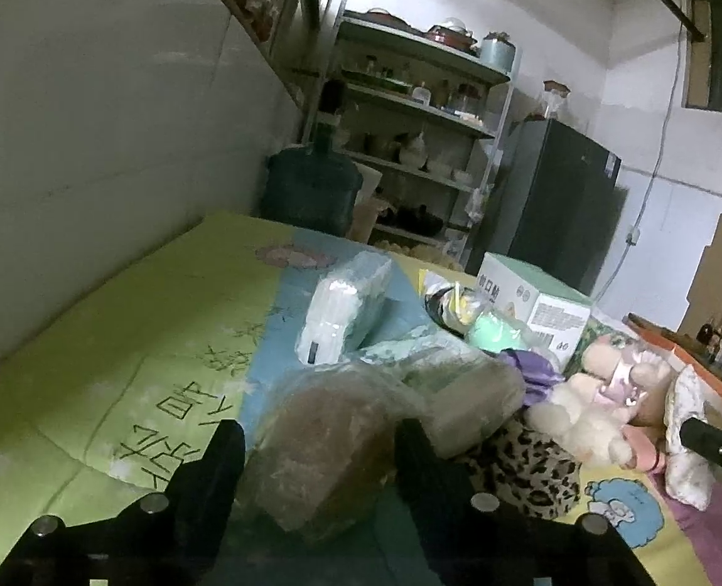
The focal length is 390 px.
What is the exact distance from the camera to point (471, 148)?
2208mm

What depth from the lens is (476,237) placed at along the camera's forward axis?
7.812 feet

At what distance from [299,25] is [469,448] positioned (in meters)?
1.956

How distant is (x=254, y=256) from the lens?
352 millimetres

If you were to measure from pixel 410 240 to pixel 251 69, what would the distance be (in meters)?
1.688

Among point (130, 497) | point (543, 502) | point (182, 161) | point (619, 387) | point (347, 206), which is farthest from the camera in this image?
point (347, 206)

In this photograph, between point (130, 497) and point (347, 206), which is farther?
point (347, 206)

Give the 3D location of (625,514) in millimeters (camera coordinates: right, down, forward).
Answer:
(150, 115, 148)

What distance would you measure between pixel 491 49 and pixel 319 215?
1.636 m

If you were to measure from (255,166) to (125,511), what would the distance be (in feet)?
2.691

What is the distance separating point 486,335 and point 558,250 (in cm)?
210.7

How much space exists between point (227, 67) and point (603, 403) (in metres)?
0.515

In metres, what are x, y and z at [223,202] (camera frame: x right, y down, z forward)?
(-0.220, -0.151, 0.588)

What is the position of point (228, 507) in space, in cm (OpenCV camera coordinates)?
(-3.2, 5.2, 7.9)

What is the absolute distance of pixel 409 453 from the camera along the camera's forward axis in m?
0.098

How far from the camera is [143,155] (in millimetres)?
257

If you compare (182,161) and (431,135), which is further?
(431,135)

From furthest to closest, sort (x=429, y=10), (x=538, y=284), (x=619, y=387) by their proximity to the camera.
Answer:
1. (x=429, y=10)
2. (x=538, y=284)
3. (x=619, y=387)

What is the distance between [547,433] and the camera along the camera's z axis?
0.531ft

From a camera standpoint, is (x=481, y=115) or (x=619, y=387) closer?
(x=619, y=387)

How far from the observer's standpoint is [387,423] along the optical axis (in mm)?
114

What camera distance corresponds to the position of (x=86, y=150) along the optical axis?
0.578ft

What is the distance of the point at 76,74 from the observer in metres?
0.139
